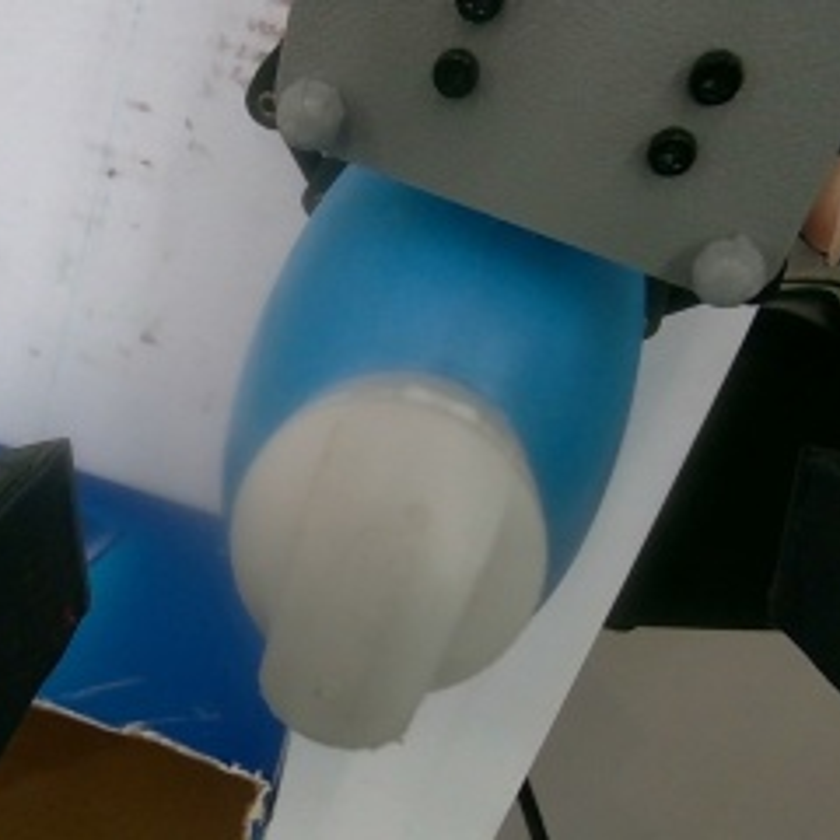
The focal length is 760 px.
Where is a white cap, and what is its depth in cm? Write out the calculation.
Position in the image: (390, 526)
Endpoints: (352, 388), (422, 691)
Span in the image = √((422 − 352)² + (691 − 388)²) = 311 px
Real span ≈ 3.0 cm
Distance = focal length × real span / span in the image = 760 × 3.0 / 311 = 7.3 cm
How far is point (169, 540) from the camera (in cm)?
34.1
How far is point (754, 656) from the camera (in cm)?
104.8
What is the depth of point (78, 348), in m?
0.368
